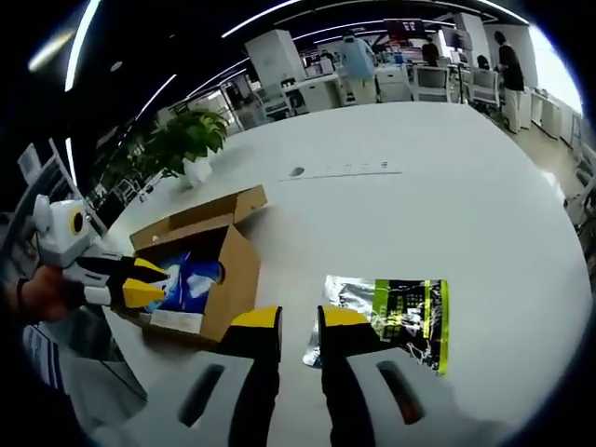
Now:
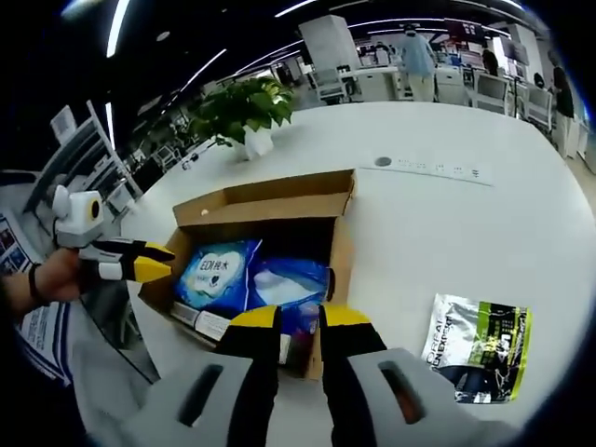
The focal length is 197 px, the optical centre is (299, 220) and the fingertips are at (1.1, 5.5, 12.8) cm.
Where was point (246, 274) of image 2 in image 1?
[180, 278]
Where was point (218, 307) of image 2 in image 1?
[165, 306]
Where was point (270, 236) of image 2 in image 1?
[195, 247]
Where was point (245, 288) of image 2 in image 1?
[179, 288]
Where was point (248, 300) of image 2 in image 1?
[182, 297]
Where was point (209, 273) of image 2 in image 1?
[160, 283]
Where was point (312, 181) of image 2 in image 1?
[229, 200]
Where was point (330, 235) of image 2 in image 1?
[223, 239]
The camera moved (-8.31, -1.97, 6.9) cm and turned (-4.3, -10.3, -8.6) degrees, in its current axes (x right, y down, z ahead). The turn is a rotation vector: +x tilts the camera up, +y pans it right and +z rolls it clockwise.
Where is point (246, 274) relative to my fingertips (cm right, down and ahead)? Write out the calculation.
Match in image 1: (180, 278)
Lens distortion: too large to triangulate
Depth ≈ 22.2 cm
Right of the camera ≈ -6.2 cm
Down from the camera ≈ 6.4 cm
From the fingertips = (right, down, depth) − fingertips = (-6.2, 6.4, 22.2) − (1.1, 5.5, 12.8) = (-7.3, 0.9, 9.4) cm
Is that point where the fingertips would close? no
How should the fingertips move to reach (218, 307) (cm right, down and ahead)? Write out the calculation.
Match in image 1: (165, 306)
Lens distortion: too large to triangulate
Depth ≈ 20.3 cm
Right of the camera ≈ -9.6 cm
Down from the camera ≈ 10.4 cm
From the fingertips = (right, down, depth) − fingertips = (-9.6, 10.4, 20.3) − (1.1, 5.5, 12.8) = (-10.7, 4.9, 7.5) cm
Is that point where the fingertips would close? no
